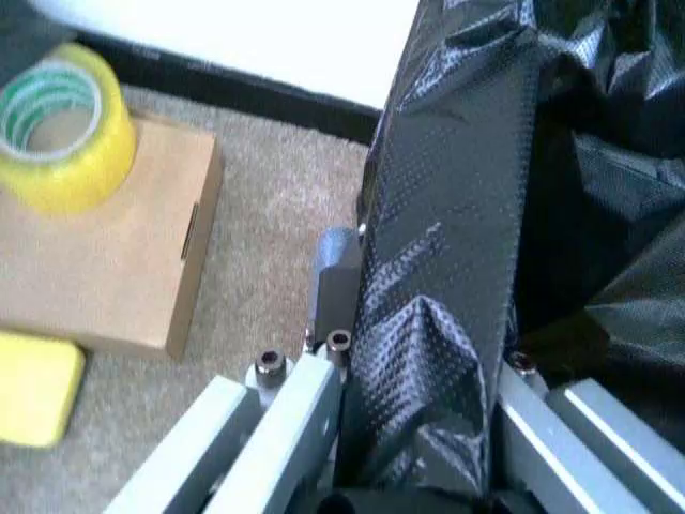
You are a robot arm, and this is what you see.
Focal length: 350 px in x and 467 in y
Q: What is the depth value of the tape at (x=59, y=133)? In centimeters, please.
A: 34.6cm, roughly.
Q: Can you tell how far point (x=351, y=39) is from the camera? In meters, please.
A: Approximately 0.389m.
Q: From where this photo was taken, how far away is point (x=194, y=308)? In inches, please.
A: It's about 14.8in away.
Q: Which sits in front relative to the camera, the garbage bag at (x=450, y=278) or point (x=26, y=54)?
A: Should be the garbage bag at (x=450, y=278).
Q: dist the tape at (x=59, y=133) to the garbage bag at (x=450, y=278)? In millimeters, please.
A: Looks like 426mm.
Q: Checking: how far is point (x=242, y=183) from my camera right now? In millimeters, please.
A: 440mm or so.
